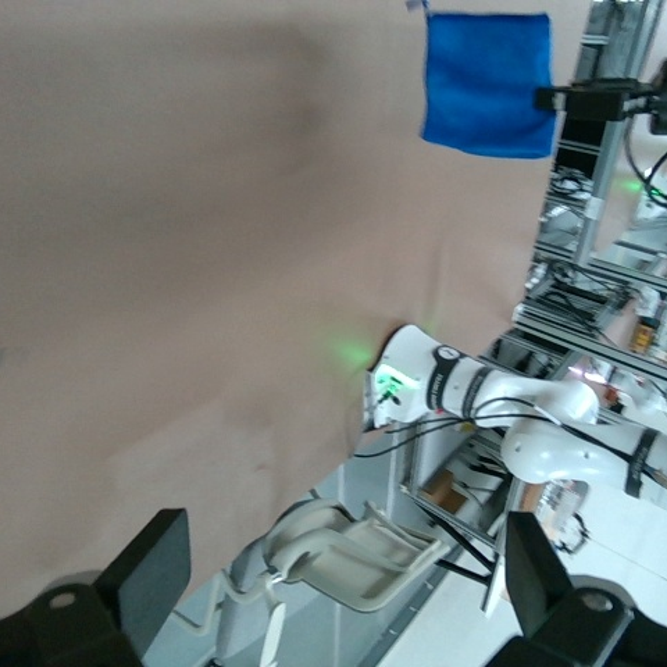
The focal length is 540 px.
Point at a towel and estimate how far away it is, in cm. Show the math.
Location: (489, 84)
Edges: (425, 84), (550, 87)
Size in the image = √((550 − 425)² + (87 − 84)²) = 125 px
Actual size ≈ 12.3 cm
Distance from the camera = focal length × actual size ÷ size in the image = 540 × 12.3 ÷ 125 = 53.1 cm
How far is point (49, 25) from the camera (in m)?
0.428
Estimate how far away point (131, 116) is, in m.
0.504
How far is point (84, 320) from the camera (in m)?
0.538
